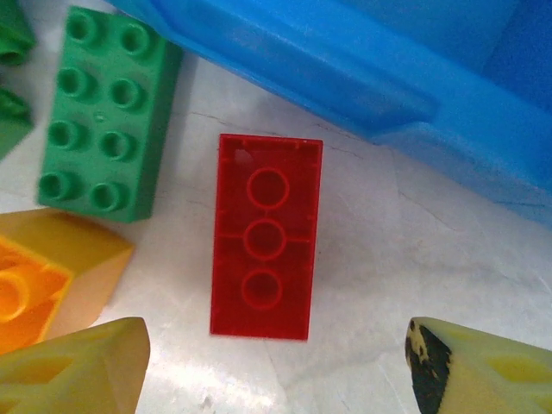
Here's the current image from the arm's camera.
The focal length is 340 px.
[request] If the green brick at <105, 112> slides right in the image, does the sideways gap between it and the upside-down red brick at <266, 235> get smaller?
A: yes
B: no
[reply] A
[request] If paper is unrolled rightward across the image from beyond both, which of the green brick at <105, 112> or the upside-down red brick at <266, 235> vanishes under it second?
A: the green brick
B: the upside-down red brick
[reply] B
